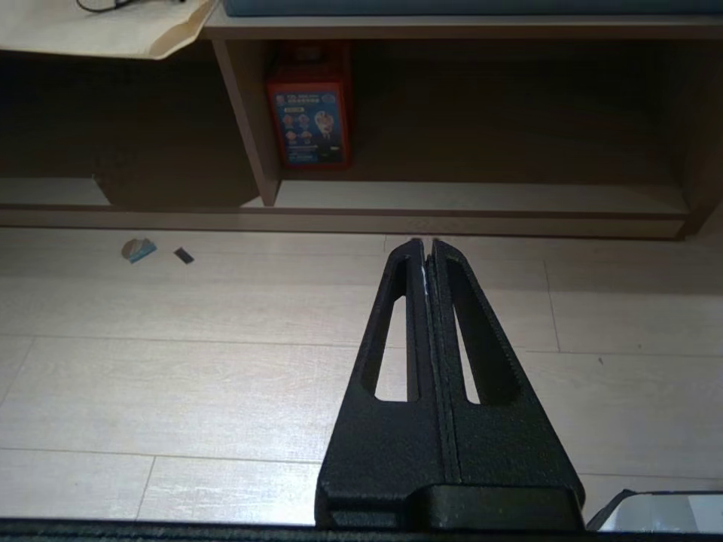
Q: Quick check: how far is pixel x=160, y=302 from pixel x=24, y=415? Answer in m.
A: 0.272 meters
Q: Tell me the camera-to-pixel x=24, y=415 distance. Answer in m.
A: 0.807 meters
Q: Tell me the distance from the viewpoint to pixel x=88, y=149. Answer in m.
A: 1.069 meters
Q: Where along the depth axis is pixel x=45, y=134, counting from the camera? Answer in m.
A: 1.105 meters
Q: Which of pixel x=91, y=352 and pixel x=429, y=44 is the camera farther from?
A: pixel x=429, y=44
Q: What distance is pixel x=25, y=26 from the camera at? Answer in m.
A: 0.660 meters
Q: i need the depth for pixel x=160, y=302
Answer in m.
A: 0.919 meters
